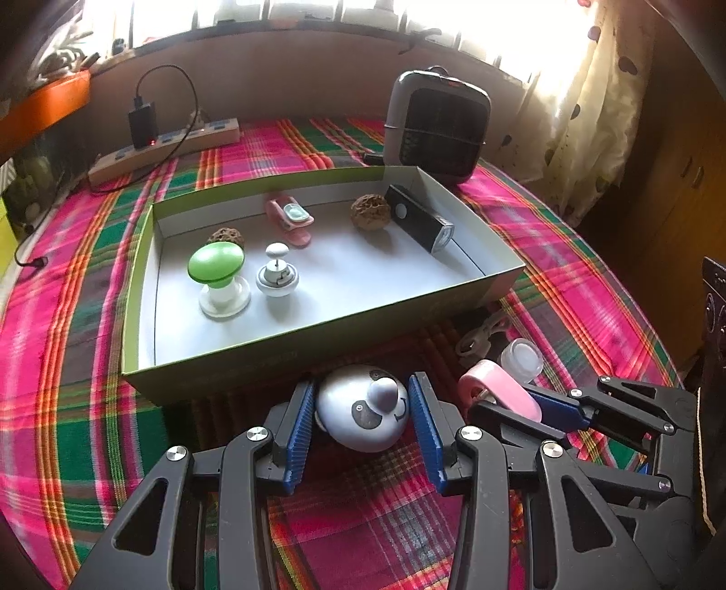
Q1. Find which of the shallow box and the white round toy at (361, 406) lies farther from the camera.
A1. The farther one is the shallow box.

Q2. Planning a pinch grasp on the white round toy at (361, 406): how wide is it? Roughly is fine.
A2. Around 4 cm, I'd say.

